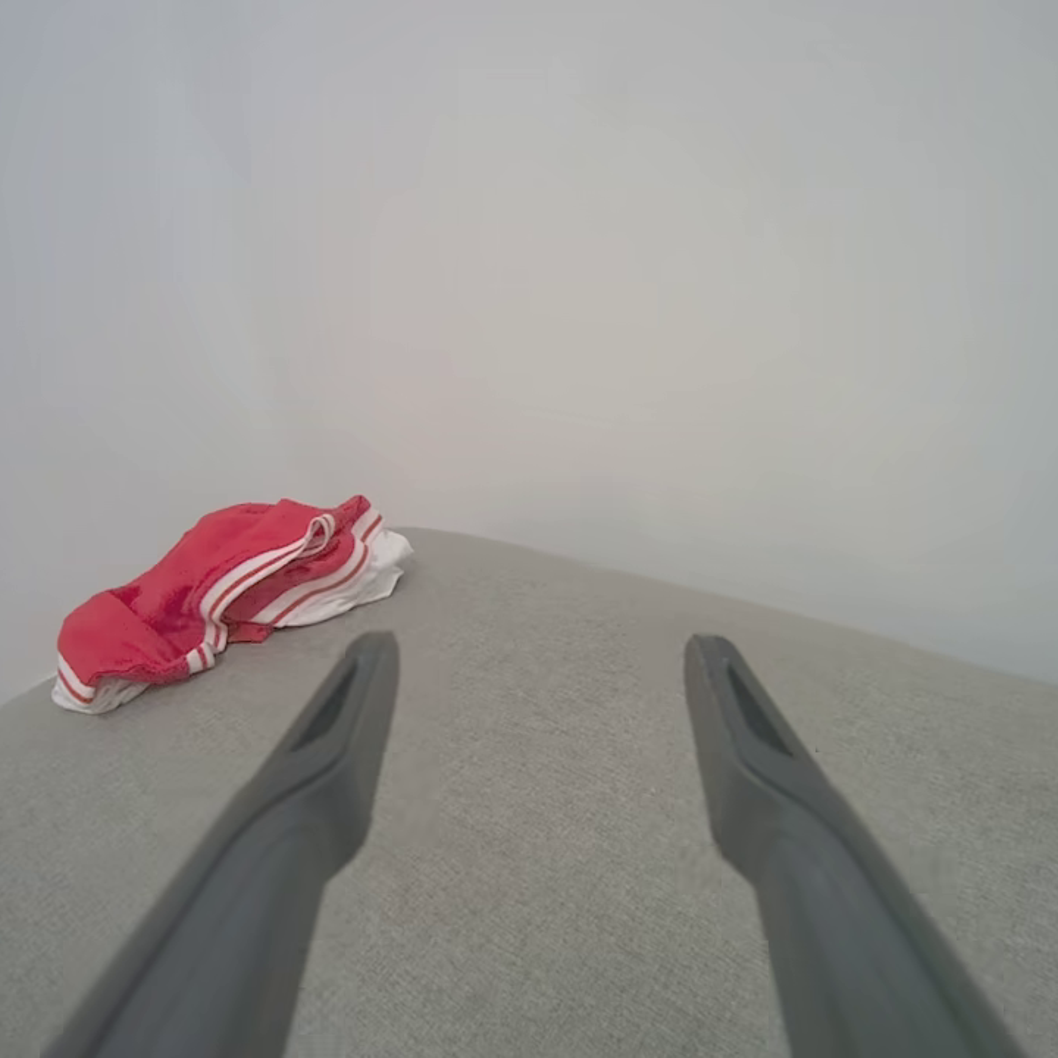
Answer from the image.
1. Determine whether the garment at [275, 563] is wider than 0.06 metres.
yes
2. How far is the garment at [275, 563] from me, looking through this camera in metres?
0.463
